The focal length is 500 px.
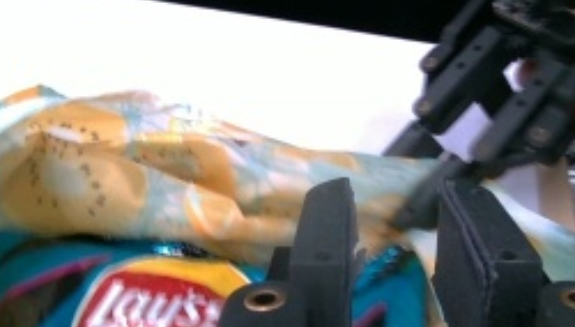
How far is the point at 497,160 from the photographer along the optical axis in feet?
0.615

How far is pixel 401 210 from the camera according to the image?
0.193m

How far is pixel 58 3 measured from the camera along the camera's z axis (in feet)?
1.275

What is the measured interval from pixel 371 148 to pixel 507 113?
10.9cm

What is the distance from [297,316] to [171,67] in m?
0.293

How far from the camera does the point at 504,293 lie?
7.2cm

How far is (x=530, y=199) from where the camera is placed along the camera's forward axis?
10.63 inches

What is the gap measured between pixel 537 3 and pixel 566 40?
25 mm

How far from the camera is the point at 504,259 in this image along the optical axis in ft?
0.243

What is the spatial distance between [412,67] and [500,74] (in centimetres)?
12.3

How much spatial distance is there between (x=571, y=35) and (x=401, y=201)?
0.089 meters

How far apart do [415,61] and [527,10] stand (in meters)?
0.154

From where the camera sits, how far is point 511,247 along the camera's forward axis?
0.075 metres

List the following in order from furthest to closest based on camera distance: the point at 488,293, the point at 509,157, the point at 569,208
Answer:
the point at 569,208 → the point at 509,157 → the point at 488,293

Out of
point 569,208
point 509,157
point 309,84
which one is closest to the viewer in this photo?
point 509,157

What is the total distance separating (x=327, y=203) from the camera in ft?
0.317

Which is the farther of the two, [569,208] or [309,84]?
[309,84]

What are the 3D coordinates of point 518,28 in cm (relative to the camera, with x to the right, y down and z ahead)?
(10.0, -5.8, 20.7)

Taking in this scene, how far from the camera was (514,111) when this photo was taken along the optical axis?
18.8 cm

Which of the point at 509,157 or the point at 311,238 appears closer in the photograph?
the point at 311,238

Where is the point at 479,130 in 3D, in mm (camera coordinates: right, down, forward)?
(120, -21, 302)

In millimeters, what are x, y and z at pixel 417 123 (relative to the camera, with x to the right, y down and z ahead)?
(61, -19, 228)

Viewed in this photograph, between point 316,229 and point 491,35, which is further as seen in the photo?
point 491,35
